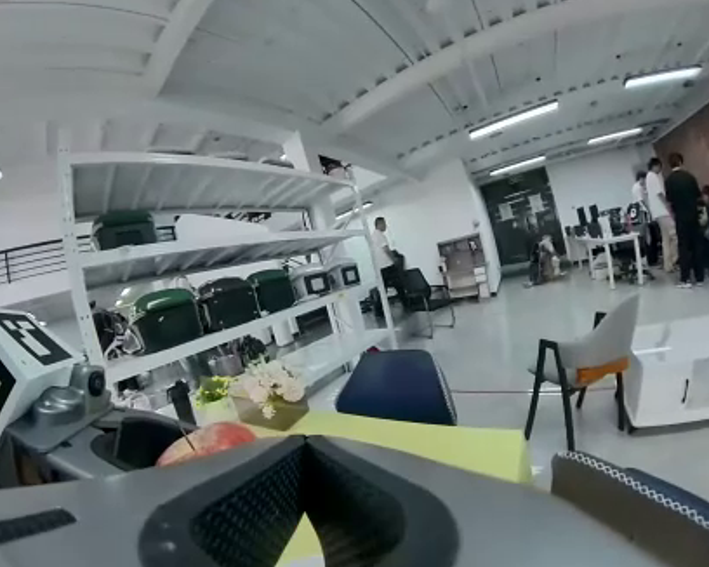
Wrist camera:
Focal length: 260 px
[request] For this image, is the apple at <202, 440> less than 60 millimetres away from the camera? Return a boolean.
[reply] False
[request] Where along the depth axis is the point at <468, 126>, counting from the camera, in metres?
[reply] 3.795 metres.
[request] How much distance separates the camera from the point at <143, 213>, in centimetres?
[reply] 97.9 centimetres.
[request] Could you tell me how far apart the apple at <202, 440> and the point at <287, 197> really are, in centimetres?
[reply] 215.6 centimetres.
